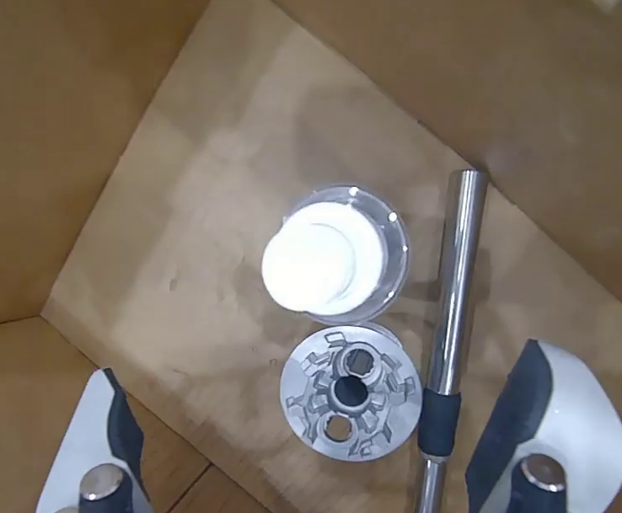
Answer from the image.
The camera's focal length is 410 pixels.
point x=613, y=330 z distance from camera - 19 centimeters
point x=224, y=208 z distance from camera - 23 centimeters
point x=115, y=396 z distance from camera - 10 centimeters
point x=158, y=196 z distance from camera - 24 centimeters
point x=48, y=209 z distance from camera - 21 centimeters
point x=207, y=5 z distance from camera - 22 centimeters
